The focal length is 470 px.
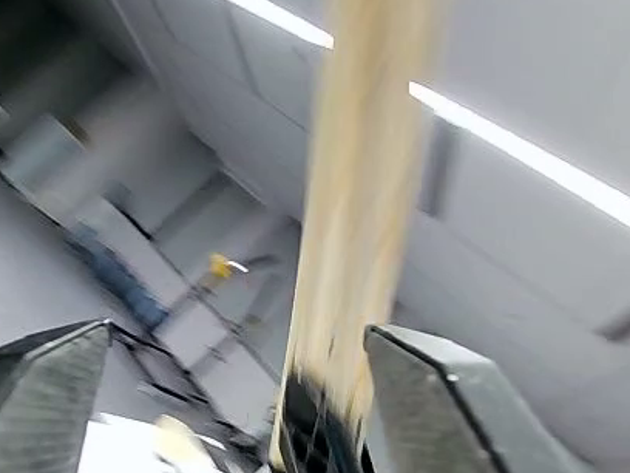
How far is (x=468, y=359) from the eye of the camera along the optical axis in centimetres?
7.5

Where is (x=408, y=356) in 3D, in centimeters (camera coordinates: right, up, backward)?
(1.5, -2.0, -7.8)

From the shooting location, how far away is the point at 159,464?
88.3cm

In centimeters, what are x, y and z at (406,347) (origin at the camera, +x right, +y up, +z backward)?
(1.6, -1.9, -8.1)

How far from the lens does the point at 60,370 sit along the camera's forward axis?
71mm

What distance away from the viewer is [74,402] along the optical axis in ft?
0.25

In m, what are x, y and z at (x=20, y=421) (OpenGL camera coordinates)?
(-0.041, -0.025, -0.057)

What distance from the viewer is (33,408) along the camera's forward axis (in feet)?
0.20

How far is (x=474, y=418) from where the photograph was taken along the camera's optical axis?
0.06 metres

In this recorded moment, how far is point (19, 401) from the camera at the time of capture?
58 mm

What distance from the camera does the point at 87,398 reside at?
8.3 cm

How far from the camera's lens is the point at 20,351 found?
0.218 ft
